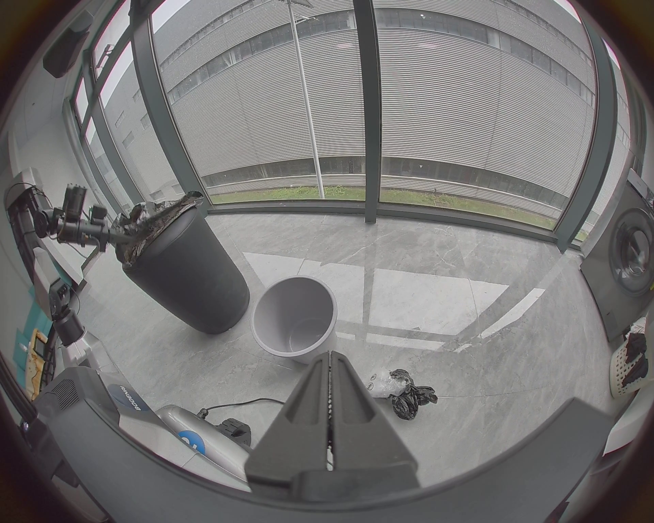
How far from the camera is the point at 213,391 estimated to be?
49.4cm

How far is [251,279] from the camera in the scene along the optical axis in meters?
0.852

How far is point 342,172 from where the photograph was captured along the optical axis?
1.009m

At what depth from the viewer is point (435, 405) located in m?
0.399

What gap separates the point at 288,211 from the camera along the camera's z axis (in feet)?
4.062

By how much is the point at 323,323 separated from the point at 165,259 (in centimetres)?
54.1

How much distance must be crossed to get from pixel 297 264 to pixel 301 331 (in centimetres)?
35.5

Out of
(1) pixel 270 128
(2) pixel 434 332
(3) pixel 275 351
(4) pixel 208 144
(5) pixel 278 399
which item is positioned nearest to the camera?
(3) pixel 275 351

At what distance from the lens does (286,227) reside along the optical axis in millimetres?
1122

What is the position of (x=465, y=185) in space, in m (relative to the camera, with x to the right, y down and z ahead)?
(0.804, -0.444, 0.816)

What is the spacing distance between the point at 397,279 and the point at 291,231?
26.94 inches

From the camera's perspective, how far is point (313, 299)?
55.2 cm

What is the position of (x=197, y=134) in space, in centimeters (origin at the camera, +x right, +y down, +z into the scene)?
(-97.3, -94.9, 95.1)

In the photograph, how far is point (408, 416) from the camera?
33.9cm

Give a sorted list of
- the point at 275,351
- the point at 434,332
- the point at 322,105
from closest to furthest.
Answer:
the point at 275,351, the point at 434,332, the point at 322,105

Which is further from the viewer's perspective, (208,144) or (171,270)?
(208,144)

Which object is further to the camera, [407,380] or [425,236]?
[425,236]

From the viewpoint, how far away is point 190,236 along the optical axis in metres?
0.427

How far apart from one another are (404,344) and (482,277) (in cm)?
52.0

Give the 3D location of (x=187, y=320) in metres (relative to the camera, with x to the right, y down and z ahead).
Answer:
(-0.525, 0.219, 0.539)

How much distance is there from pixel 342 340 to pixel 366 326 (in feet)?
0.330

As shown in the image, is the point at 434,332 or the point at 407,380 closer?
the point at 407,380

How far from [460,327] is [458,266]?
0.316 metres
